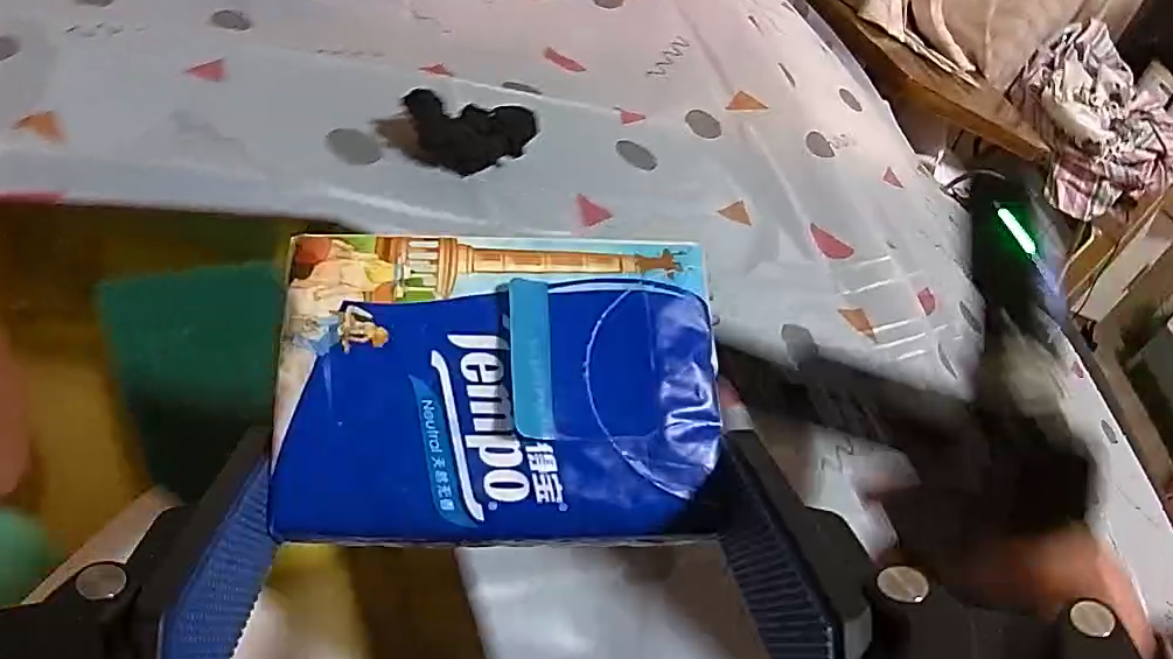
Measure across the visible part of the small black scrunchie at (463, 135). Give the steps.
Real span ≈ 6.4 cm
Edge pixels: (413, 126), (524, 147)
Span in the image = √((524 - 413)² + (147 - 126)²) = 113 px
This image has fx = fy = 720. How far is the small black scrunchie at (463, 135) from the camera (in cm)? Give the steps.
Distance from the camera = focal length × real span / span in the image = 720 × 6.4 / 113 = 40.8 cm
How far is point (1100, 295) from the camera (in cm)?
172.9
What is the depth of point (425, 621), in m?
0.189
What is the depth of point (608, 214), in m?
0.422
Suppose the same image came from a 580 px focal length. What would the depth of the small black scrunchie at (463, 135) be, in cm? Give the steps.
Distance from the camera = focal length × real span / span in the image = 580 × 6.4 / 113 = 32.8 cm
